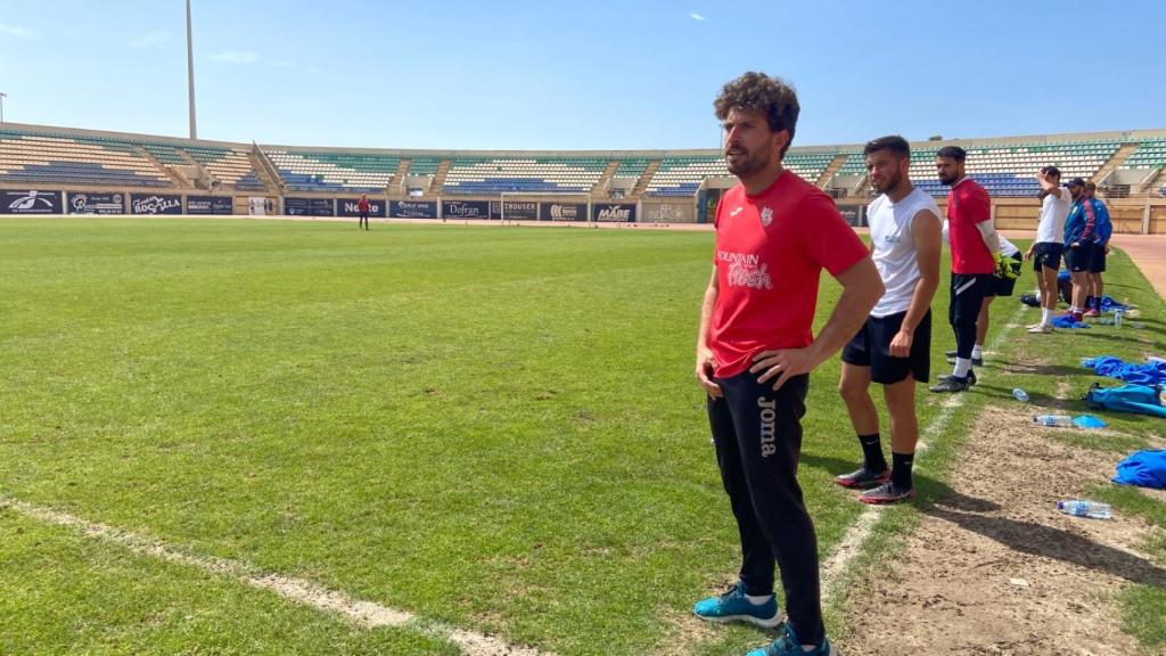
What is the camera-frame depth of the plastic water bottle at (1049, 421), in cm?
636.7
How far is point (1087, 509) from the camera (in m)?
4.449
